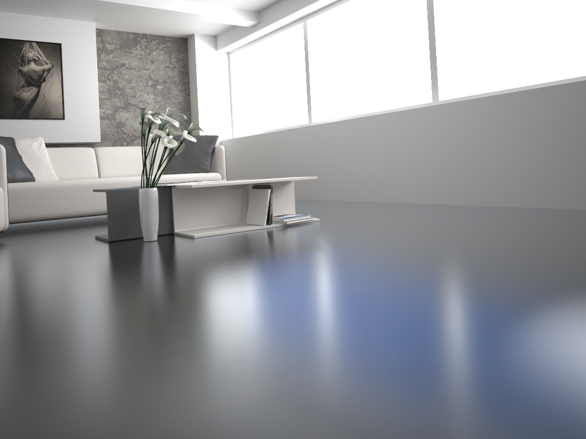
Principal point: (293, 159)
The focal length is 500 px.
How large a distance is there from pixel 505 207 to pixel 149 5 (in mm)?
4464

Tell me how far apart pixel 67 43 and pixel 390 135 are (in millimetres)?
4482

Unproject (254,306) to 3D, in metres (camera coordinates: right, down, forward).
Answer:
(-0.11, 0.42, 1.42)

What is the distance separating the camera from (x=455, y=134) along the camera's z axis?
424cm

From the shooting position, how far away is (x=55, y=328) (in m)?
1.32

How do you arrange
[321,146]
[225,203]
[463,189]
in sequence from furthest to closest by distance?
[321,146] → [463,189] → [225,203]

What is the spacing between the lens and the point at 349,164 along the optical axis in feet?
17.6

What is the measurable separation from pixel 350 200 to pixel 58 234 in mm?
2895

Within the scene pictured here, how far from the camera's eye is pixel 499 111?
154 inches

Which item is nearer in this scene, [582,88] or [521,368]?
[521,368]

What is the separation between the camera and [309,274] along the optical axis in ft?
5.94

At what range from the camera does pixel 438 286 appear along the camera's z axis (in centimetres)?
155

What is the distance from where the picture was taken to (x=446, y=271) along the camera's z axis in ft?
5.74

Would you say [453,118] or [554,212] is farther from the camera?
[453,118]

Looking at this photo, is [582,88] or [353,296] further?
[582,88]

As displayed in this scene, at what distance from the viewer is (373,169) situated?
507 centimetres

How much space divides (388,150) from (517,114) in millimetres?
1371

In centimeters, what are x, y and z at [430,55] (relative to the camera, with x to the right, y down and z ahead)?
(128, -96, 469)

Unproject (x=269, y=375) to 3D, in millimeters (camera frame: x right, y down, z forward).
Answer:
(-43, 405, 942)

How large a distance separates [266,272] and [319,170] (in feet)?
13.0

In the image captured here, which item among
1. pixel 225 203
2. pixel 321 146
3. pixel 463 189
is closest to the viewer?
pixel 225 203

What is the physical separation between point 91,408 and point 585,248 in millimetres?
1928

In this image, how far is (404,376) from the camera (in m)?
0.91
